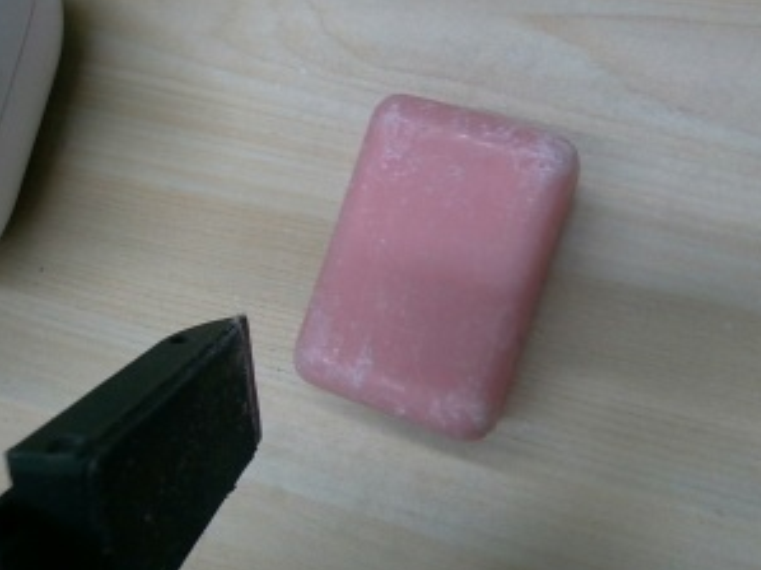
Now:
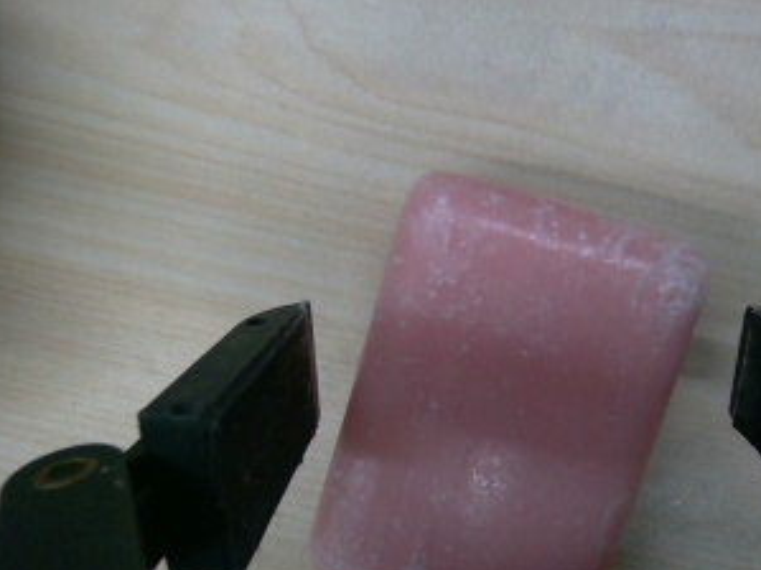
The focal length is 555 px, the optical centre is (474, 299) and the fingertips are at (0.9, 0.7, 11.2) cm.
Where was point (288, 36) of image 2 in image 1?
[310, 25]
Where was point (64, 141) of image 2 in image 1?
[151, 99]
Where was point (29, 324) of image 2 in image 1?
[115, 228]
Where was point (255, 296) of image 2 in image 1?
[275, 205]
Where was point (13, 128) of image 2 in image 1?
[117, 91]
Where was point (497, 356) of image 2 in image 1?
[425, 206]
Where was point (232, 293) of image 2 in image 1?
[258, 203]
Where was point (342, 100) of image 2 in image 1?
[345, 67]
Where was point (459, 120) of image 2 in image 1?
[425, 79]
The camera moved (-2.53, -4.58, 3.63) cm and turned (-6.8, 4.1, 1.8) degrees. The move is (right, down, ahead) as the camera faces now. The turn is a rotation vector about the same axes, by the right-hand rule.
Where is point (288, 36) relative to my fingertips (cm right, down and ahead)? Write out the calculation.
Match in image 1: (310, 25)
Lens distortion: small
Without the rotation = (310, 25) rotated by (6.8, -4.1, -1.8) degrees = (242, -65)
Disparity in y = -65 - 36 = -101 px
Pixels from centre = -65 - 299 = -364 px
Depth = (focal length * move down - pixels from centre * move ahead) / disparity = (555 * (-4.58) - (-364) * 3.63) / (-101) = (-2541.9 - (-1321.32)) / (-101) = -1220.58 / (-101) = 12.1 cm
Right of the camera = (x - centre x) * depth / focal length = (288 - 474) * 12.1 / 555 = -4.1 cm
Down from the camera = (y - centre y) * depth / focal length = (36 - 299) * 12.1 / 555 = -5.7 cm
Offset = (right, down, depth) - fingertips = (-4.1, -5.7, 12.1) - (0.9, 0.7, 11.2) = (-5.0, -6.4, 0.9) cm
Between the fingers? no
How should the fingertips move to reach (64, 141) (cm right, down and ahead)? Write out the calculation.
Match in image 1: (151, 99)
Lens distortion: small
Without the rotation = (151, 99) rotated by (6.8, -4.1, -1.8) degrees = (68, 21)
Disparity in y = 21 - 141 = -120 px
Pixels from centre = 21 - 299 = -278 px
Depth = (focal length * move down - pixels from centre * move ahead) / disparity = (555 * (-4.58) - (-278) * 3.63) / (-120) = (-2541.9 - (-1009.14)) / (-120) = -1532.76 / (-120) = 12.8 cm
Right of the camera ~ -9.6 cm
Down from the camera ~ -3.7 cm
Offset = (right, down, depth) - fingertips = (-9.6, -3.7, 12.8) - (0.9, 0.7, 11.2) = (-10.5, -4.4, 1.6) cm
Between the fingers? no
